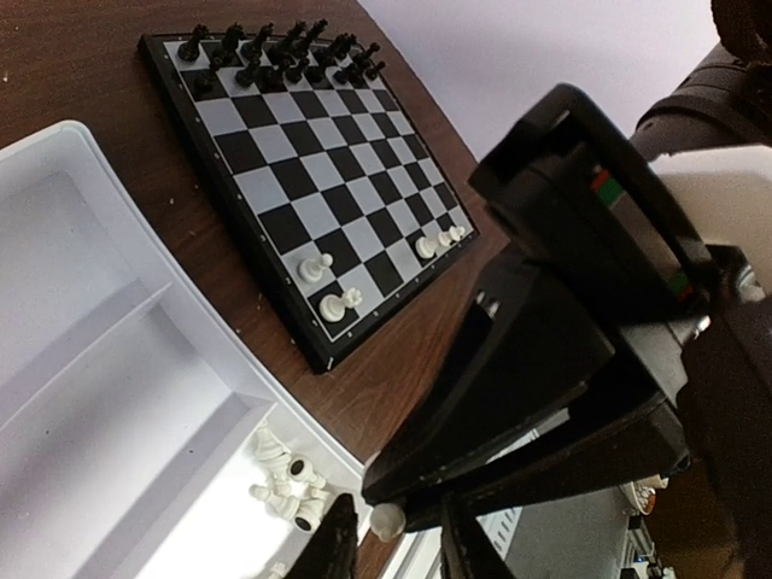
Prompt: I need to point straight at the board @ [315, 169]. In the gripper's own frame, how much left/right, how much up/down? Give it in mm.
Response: left: 66 mm / up: 56 mm

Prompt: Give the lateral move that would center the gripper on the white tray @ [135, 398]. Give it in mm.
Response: left: 132 mm

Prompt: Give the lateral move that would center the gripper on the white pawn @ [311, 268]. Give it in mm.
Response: left: 58 mm

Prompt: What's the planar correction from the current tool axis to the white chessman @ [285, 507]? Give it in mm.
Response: left: 64 mm / down: 100 mm

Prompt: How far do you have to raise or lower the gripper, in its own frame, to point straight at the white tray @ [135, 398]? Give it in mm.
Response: down: 28 mm

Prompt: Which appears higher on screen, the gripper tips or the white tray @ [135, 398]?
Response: the white tray @ [135, 398]

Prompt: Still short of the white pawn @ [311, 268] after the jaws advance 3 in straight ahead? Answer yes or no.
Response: yes

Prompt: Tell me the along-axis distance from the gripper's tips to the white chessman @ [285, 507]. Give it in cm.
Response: approximately 7.1 cm

